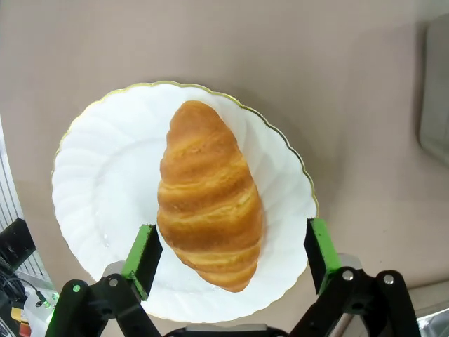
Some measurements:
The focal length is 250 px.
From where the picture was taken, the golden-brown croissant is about 5.5 inches away.
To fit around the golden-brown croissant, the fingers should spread 2.5 inches.
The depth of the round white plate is 7.3 inches.
